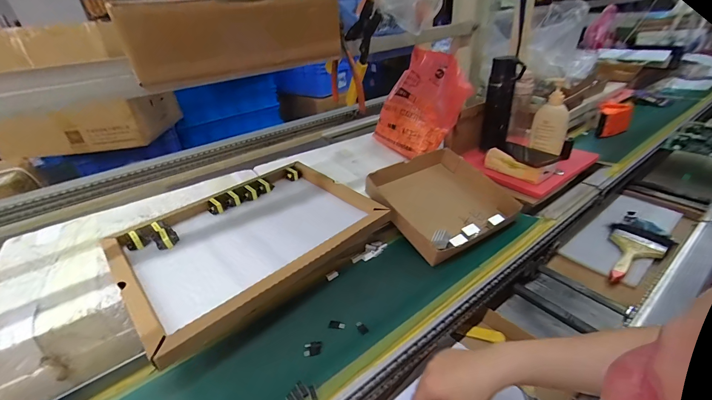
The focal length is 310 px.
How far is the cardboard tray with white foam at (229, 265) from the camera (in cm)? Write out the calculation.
Edge pixels: (131, 321), (387, 208)
Physical span ≈ 46.8 cm
Span in the image = √((387 - 131)² + (321 - 208)²) = 280 px
Depth = focal length × physical span / span in the image = 310 × 46.8 / 280 = 51.8 cm
